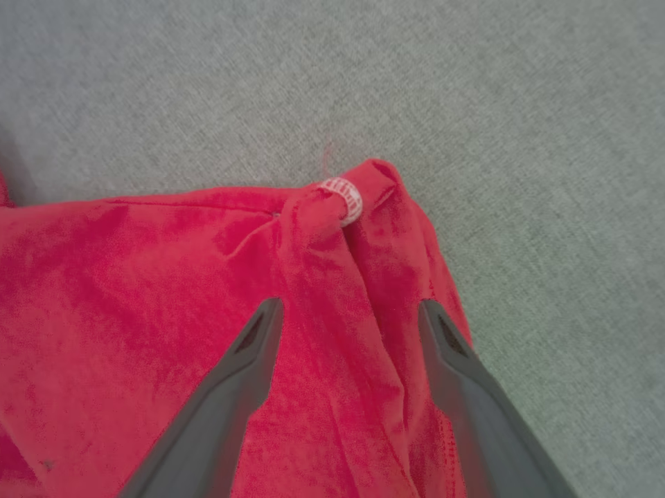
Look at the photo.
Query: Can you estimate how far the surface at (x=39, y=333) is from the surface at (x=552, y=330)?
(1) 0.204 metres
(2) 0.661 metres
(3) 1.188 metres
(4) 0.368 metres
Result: 1
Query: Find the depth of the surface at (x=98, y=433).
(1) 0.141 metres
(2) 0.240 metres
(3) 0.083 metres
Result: 1
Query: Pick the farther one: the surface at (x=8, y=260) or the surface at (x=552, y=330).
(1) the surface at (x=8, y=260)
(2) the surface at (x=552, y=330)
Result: 1
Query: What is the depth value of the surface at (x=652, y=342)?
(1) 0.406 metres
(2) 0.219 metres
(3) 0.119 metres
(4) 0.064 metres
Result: 3
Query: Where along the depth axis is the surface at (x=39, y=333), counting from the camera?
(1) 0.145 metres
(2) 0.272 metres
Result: 1
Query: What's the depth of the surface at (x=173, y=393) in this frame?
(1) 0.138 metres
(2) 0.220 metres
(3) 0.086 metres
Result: 1
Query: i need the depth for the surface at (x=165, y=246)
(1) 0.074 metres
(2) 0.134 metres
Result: 2
